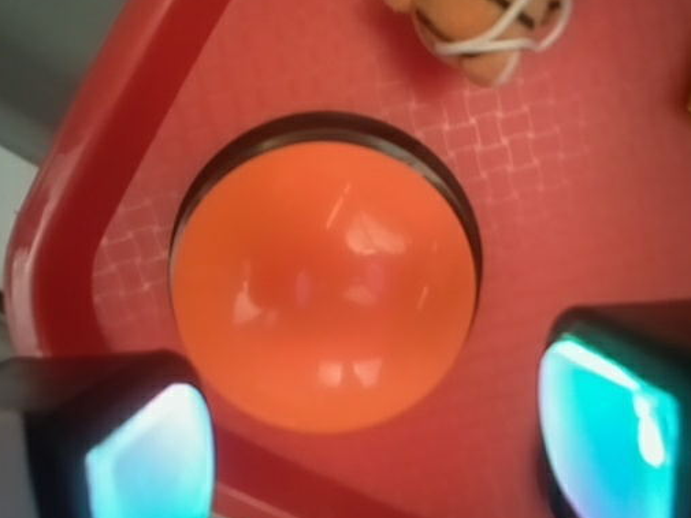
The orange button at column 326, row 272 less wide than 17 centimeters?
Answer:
Yes
